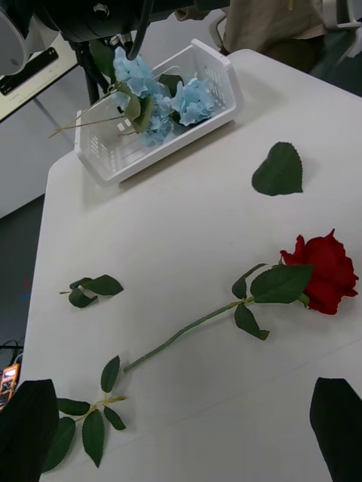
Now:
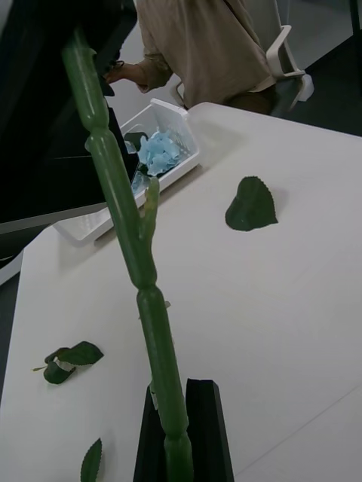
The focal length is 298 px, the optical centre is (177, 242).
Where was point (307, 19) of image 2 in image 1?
out of view
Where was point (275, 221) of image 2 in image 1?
[300, 190]
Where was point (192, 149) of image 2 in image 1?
[228, 102]
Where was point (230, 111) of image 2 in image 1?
[273, 64]
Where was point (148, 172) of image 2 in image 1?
[181, 121]
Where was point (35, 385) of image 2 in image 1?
[60, 306]
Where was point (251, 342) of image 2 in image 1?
hidden
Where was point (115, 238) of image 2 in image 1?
[140, 184]
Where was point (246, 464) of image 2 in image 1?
[240, 390]
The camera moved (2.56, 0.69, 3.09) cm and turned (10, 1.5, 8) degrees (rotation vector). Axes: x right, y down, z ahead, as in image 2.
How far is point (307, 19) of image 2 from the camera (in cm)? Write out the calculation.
Same point in image 1: out of view, so can't triangulate
Depth by eye: about 211.3 cm
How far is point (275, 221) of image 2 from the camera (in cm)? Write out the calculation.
Same point in image 1: (300, 190)
Lens distortion: small
Corrected for the turn = (300, 190) rotated by (-10, -1.5, -8) degrees = (284, 227)
Parallax in x = 284 - 275 = 9 px, too small to triangulate
Depth by eye: about 43.8 cm
